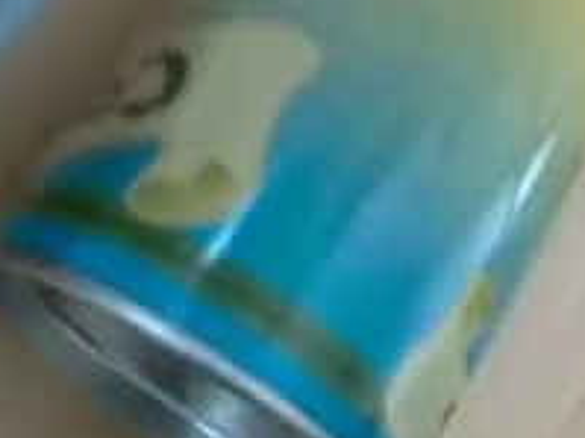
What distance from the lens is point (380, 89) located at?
113 mm

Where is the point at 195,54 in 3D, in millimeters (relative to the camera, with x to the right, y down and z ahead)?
(-12, -19, 117)

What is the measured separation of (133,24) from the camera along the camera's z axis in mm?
160

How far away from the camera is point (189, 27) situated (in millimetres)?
121

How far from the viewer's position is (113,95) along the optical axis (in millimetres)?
122

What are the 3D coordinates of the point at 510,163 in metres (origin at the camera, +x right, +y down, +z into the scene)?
(0.027, -0.007, 0.122)

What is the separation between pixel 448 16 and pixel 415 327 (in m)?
0.038

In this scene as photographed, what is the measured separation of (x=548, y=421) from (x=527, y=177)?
0.206 feet

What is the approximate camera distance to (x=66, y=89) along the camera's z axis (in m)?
0.152

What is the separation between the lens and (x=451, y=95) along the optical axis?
11.6 centimetres

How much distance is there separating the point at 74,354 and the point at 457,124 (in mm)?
71

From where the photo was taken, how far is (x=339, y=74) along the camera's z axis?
0.371ft

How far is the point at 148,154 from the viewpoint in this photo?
11.0 cm

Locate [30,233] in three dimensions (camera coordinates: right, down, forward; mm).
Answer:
(-30, 2, 111)

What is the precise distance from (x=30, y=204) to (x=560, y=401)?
104 mm

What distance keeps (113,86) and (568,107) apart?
2.39 inches

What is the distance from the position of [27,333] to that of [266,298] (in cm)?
6.1

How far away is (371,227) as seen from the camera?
10.8 centimetres
